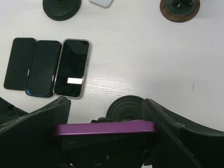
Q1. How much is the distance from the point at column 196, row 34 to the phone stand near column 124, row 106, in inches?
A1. 9.6 inches

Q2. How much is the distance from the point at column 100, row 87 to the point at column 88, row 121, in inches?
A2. 3.2 inches

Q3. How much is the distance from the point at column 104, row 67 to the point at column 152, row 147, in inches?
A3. 11.5 inches

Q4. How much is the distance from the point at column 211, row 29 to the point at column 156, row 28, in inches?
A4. 5.1 inches

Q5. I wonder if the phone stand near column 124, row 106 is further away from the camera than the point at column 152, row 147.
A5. yes

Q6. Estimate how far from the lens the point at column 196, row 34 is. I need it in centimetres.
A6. 36.2 centimetres

